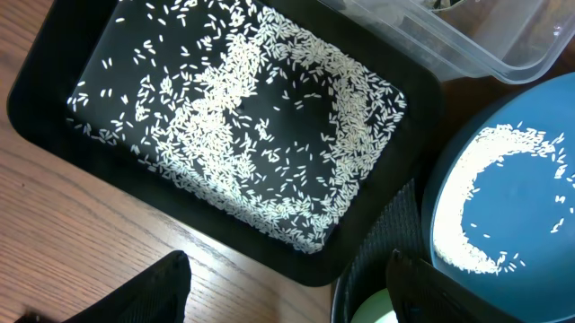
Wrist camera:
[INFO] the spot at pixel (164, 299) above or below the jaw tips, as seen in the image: below
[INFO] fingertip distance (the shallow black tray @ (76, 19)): 0.240 m
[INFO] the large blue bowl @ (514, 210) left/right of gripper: right
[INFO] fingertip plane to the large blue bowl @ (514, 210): 0.146 m
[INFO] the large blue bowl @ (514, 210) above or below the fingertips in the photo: above
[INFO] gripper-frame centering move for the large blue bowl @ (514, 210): right 0.204 m, down 0.083 m
